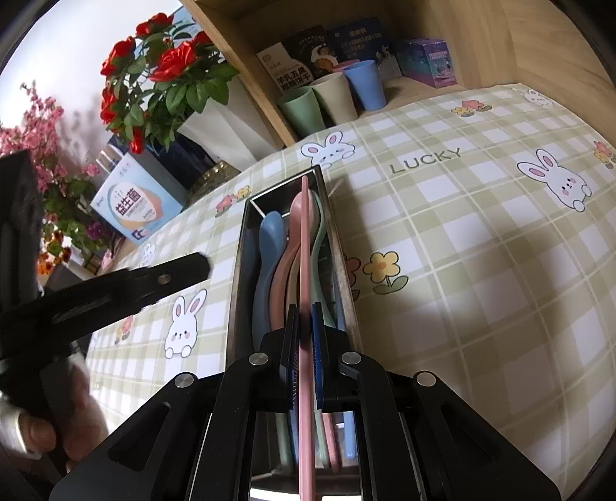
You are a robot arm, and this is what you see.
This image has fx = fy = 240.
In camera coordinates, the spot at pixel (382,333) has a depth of 0.154 m.
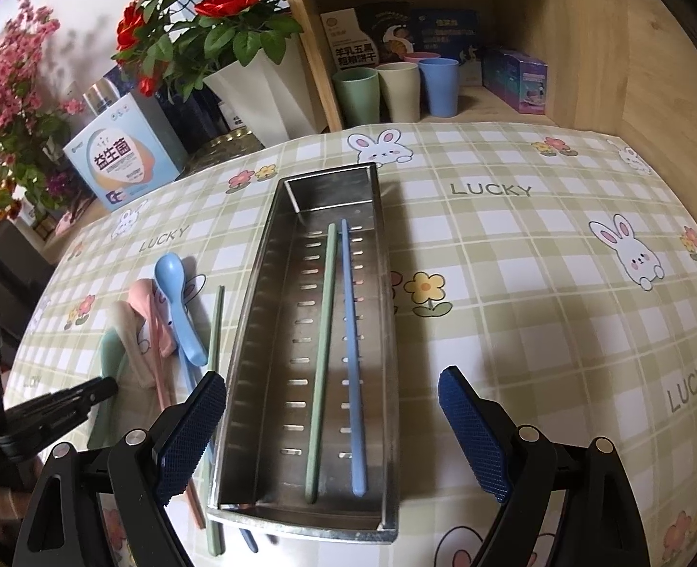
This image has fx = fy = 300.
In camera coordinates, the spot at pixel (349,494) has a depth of 0.138 m.
